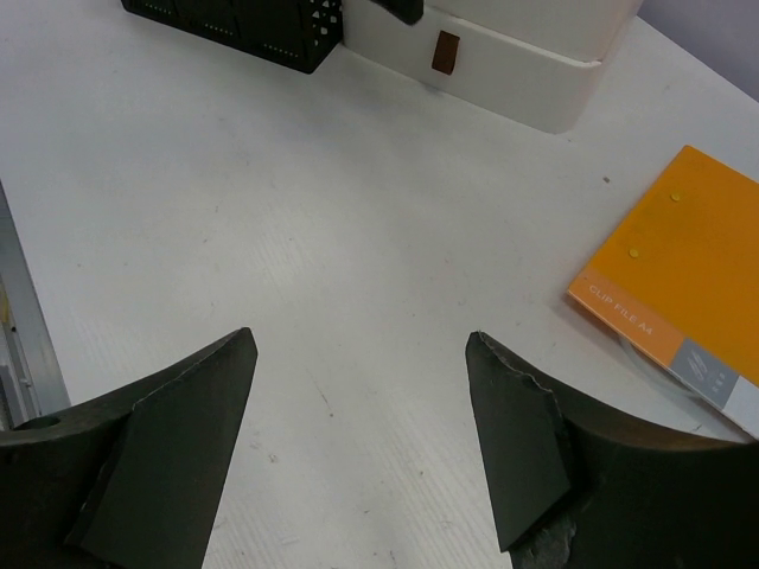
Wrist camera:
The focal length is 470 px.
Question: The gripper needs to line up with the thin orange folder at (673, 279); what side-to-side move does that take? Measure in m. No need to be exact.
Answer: About 0.24 m right.

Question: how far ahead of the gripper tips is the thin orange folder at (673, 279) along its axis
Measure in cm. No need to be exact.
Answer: 16 cm.

